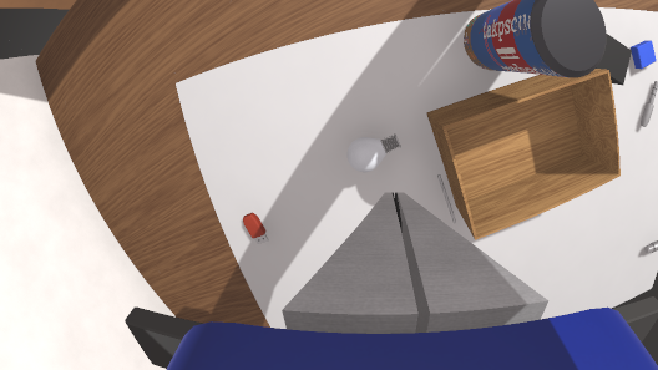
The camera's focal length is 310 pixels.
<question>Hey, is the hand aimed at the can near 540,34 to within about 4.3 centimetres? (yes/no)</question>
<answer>No.</answer>
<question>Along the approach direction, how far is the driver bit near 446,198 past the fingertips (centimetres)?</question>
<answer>Looks like 14.8 centimetres.</answer>
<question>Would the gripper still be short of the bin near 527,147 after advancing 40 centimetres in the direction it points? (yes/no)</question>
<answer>No.</answer>
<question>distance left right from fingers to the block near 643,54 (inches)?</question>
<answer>Something like 11.5 inches to the right.</answer>
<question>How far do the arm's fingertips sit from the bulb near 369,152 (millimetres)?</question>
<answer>Close to 126 millimetres.</answer>
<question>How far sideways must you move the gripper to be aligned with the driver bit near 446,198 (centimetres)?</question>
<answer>Looks like 6.3 centimetres to the right.</answer>
